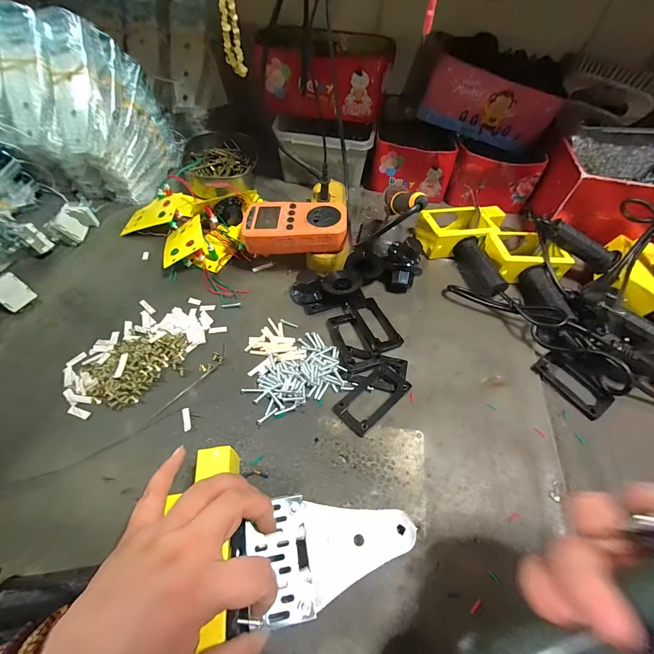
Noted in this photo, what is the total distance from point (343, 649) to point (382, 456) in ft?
0.439

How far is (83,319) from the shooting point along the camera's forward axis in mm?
370

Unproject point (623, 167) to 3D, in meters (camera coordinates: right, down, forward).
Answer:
(0.442, -0.237, 0.476)

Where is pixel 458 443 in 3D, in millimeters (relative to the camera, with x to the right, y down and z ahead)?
(127, 113, 310)

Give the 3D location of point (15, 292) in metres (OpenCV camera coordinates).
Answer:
(-0.361, -0.040, 0.371)

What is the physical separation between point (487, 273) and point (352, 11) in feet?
1.647

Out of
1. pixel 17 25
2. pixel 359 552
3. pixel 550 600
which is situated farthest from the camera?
pixel 17 25

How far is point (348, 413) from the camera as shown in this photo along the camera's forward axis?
0.315 metres

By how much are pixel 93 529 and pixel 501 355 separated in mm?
428

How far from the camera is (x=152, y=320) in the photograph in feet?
1.238

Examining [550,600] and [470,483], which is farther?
[470,483]

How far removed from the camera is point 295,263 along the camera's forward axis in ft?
1.446

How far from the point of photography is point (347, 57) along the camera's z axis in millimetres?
491

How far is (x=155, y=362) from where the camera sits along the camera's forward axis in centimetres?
34.3

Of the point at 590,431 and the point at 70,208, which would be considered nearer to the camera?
the point at 590,431

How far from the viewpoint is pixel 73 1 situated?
0.519 m

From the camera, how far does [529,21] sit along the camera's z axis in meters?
0.523

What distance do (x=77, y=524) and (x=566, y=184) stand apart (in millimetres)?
666

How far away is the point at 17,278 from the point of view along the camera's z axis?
0.374 metres

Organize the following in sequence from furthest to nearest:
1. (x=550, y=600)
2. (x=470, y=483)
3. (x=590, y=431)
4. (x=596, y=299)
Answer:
(x=596, y=299) > (x=590, y=431) > (x=470, y=483) > (x=550, y=600)

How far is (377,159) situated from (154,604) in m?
0.582

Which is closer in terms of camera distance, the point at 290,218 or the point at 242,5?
the point at 290,218

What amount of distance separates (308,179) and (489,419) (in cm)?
47.3
